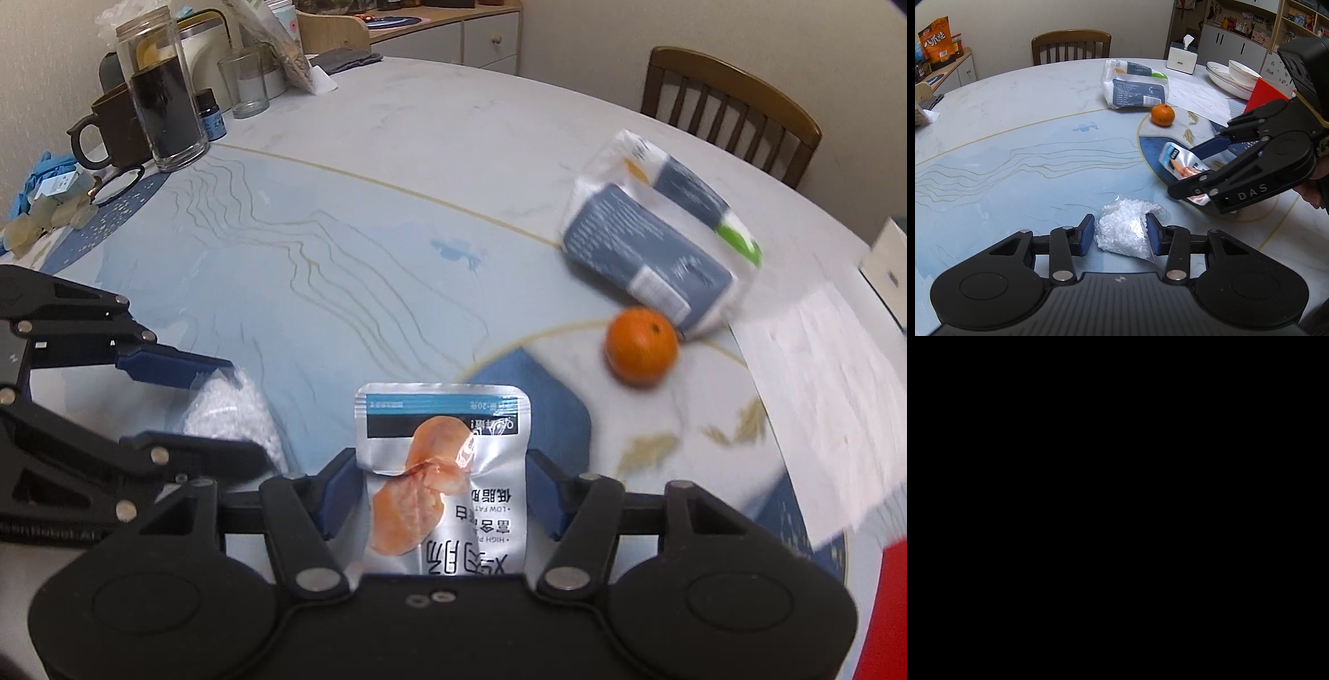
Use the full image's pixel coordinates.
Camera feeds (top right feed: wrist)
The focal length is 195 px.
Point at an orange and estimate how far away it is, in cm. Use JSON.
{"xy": [1162, 115], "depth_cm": 27.6}
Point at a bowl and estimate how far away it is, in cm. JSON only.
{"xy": [1235, 76], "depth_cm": 42.6}
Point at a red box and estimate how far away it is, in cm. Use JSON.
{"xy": [1267, 94], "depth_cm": 27.7}
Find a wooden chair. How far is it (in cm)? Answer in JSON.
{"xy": [1070, 47], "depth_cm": 94.6}
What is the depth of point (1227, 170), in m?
0.127
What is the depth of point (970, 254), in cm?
13.0
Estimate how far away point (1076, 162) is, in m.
0.223
